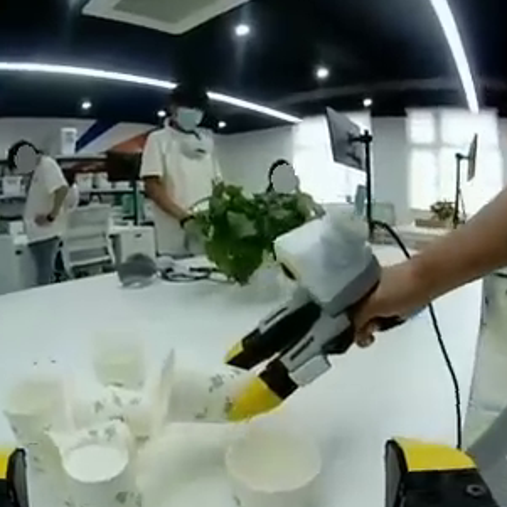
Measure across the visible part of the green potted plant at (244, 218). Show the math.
Physical span ≈ 24.0 cm
Endpoints: (207, 257), (269, 193)
Apparent span = sqrt((269 - 207)^2 + (257 - 193)^2) = 89 px
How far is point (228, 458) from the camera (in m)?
0.244
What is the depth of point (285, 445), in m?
0.255
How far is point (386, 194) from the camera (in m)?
5.234
